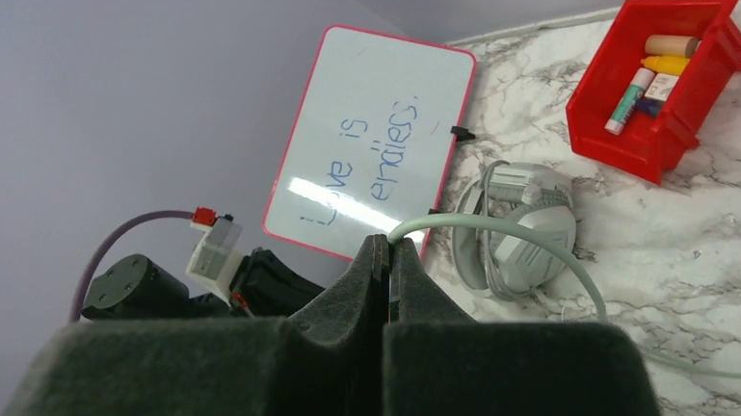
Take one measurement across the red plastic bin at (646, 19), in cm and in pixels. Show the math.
True size ≈ 13.3 cm
Opposite edges: (602, 44), (711, 106)
Size in the image = √((711 − 602)² + (106 − 44)²) = 125 px
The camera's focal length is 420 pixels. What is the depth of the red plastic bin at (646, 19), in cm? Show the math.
Depth = focal length × true size ÷ size in the image = 420 × 13.3 ÷ 125 = 44.7 cm
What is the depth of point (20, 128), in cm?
67.9
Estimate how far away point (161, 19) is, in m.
0.747
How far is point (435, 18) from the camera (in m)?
0.854
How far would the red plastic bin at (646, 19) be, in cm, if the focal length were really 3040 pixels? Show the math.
Depth = focal length × true size ÷ size in the image = 3040 × 13.3 ÷ 125 = 323.5 cm
